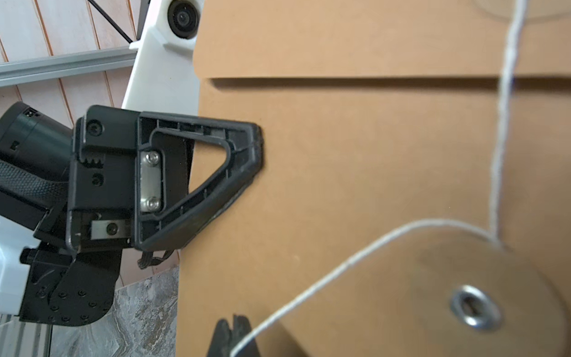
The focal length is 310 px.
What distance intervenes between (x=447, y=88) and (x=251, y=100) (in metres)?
0.06

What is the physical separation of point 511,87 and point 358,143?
0.03m

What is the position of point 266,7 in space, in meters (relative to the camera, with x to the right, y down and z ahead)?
(-0.007, -0.053, 0.100)

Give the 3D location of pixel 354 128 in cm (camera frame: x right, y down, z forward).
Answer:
(1.7, -1.2, 8.1)

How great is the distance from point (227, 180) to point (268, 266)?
0.03m

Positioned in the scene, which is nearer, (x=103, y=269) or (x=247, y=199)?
(x=247, y=199)

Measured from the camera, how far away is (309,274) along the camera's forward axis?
9.3 cm

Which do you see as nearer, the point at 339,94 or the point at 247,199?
the point at 339,94

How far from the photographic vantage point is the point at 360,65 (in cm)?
7.6

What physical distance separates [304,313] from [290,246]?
0.02m

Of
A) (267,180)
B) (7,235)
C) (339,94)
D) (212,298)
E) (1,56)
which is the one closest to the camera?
(339,94)

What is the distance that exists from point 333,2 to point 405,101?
0.105 feet

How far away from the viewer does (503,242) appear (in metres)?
0.06

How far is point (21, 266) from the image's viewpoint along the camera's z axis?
194 mm

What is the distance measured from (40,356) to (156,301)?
0.20 metres

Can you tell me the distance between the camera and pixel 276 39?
9.7 centimetres

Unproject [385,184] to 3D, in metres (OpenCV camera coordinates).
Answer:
(0.022, 0.001, 0.075)

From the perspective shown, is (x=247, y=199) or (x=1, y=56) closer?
(x=247, y=199)

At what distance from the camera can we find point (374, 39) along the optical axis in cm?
7.3

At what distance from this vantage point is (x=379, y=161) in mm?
76

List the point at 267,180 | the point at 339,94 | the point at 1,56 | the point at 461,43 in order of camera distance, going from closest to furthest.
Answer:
the point at 461,43 < the point at 339,94 < the point at 267,180 < the point at 1,56

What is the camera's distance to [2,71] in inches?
15.51

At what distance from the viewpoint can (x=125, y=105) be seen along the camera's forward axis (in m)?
0.16
